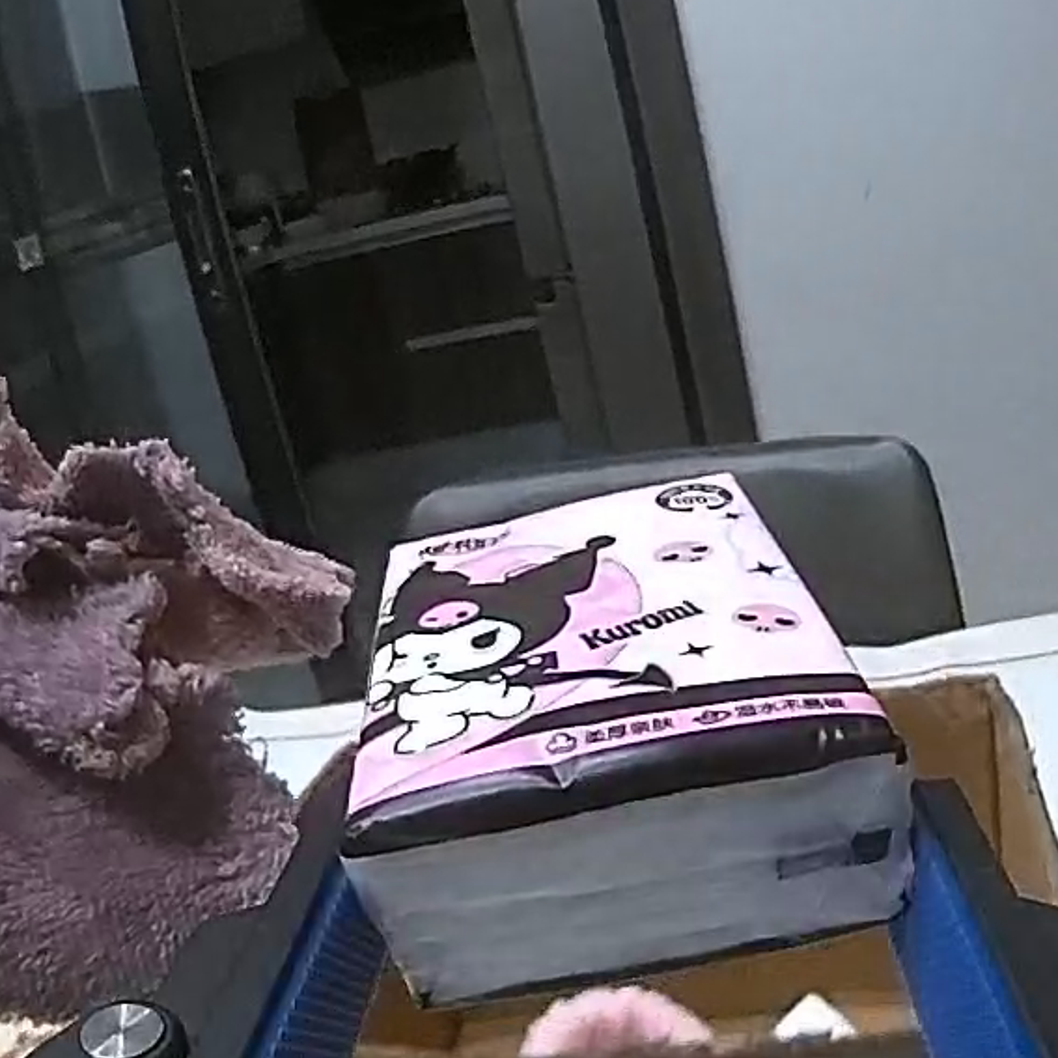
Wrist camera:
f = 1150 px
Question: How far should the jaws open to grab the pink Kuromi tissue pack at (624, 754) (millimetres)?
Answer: approx. 47 millimetres

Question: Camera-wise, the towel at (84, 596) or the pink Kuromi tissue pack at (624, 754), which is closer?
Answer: the pink Kuromi tissue pack

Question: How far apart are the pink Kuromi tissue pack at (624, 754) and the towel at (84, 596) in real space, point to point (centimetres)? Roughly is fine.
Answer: approx. 10 centimetres

